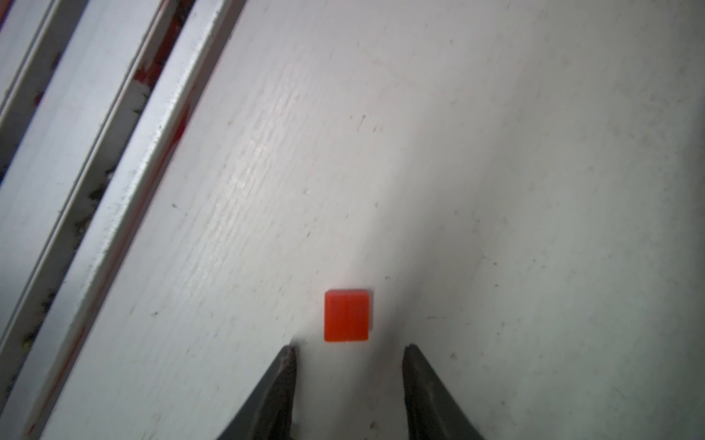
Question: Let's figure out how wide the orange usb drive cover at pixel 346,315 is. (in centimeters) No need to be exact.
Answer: 2

